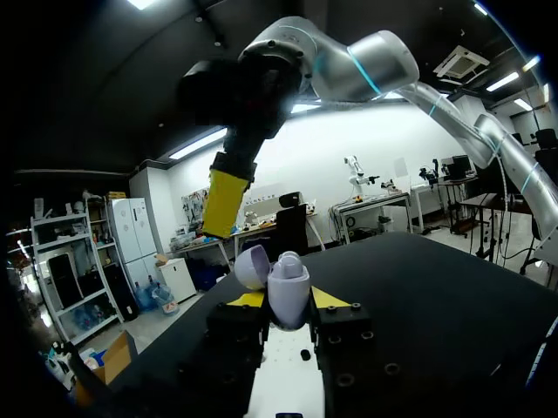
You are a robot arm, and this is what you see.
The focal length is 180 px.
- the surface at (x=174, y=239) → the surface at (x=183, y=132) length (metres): 2.0
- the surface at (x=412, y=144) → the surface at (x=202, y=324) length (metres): 3.8
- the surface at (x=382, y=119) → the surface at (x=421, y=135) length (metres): 0.9
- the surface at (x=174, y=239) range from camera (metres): 2.8
